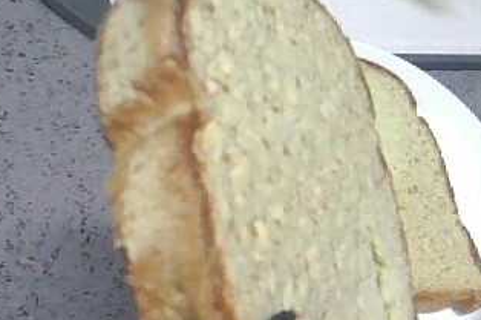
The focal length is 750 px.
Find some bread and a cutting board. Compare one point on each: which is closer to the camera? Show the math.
Bread: pixel (452, 279), depth ≈ 34.8 cm
Cutting board: pixel (435, 19), depth ≈ 45.9 cm
Comparison: 34.8 < 45.9
Closer to the camera: bread
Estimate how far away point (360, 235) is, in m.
0.158
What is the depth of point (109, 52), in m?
0.129
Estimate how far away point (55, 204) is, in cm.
32.6
